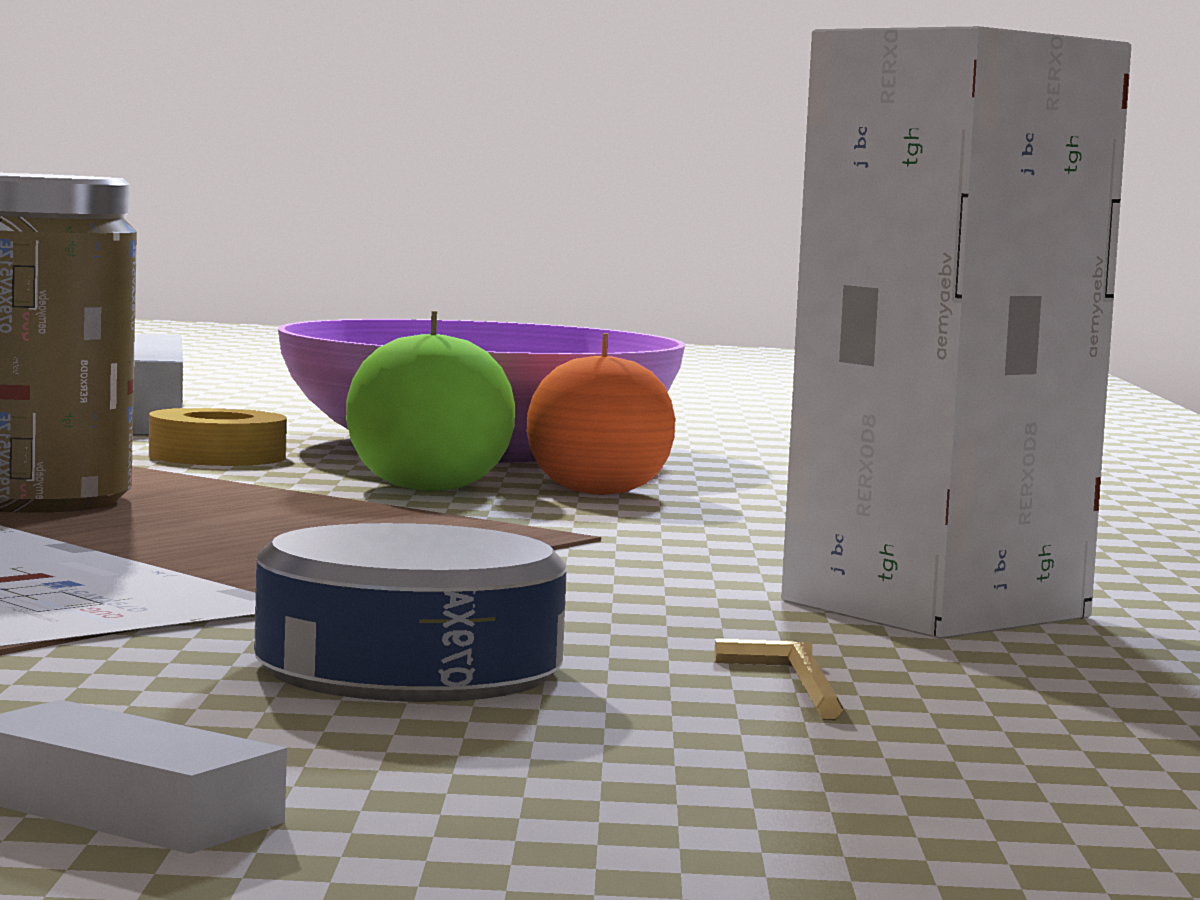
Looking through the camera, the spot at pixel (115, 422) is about 90.6 centimetres away.
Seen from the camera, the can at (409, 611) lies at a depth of 61.4 centimetres.
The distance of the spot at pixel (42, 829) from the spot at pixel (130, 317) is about 44.4 centimetres.
